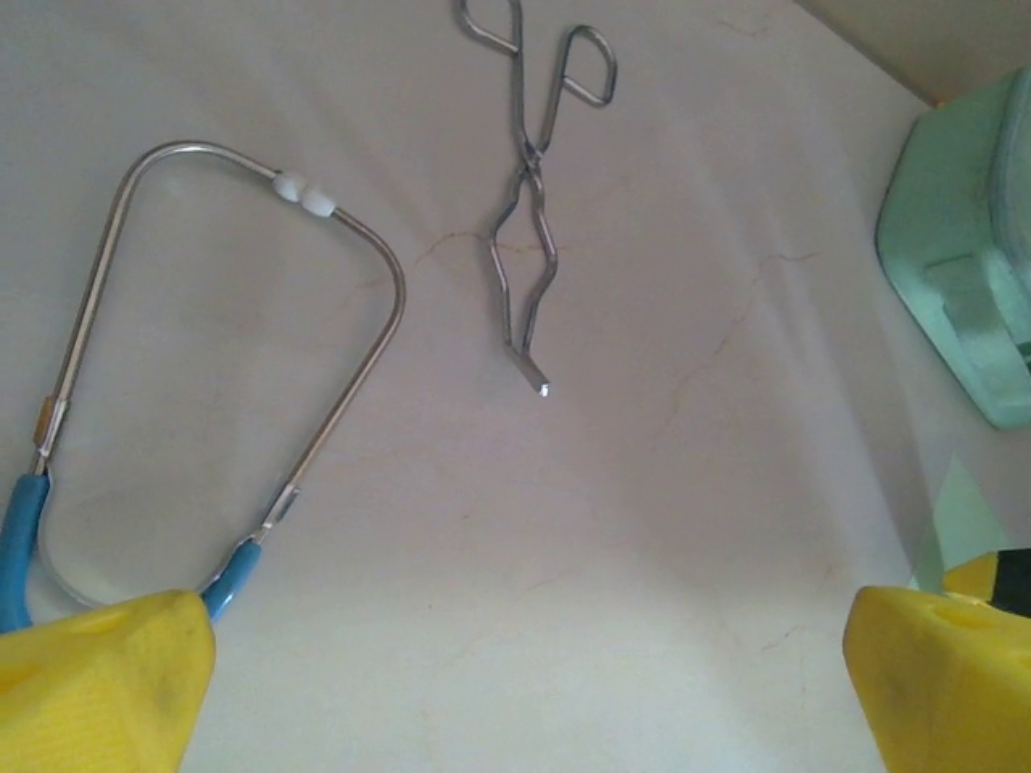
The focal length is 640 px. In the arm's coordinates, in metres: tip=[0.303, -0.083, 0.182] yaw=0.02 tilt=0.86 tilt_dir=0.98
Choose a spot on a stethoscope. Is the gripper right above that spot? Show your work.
Stethoscope: at (237, 574)
Spot straight below the gripper: (272, 569)
Offset right in the image ≈ -0.013 m
Offset up in the image ≈ -0.002 m
Image right, in the arm's axes = (cos(yaw), sin(yaw)) = (cos(0.02), sin(0.02)) = (1.000, 0.020)
Image up, in the arm's axes = (-sin(yaw), cos(yaw)) = (-0.020, 1.000)
Move = offset right * image right + offset up * image up = -0.013 * (1.000, 0.020) + (-0.002) * (-0.020, 1.000) = (-0.013, -0.002) m
New position = tip + move = (0.303, -0.083) + (-0.013, -0.002) = (0.290, -0.085) m
Length of the move = sqrt((-0.013)^2 + (-0.002)^2) = 0.013 m
Lined up (within 0.02 m)? 0.013 < 0.02, so yes
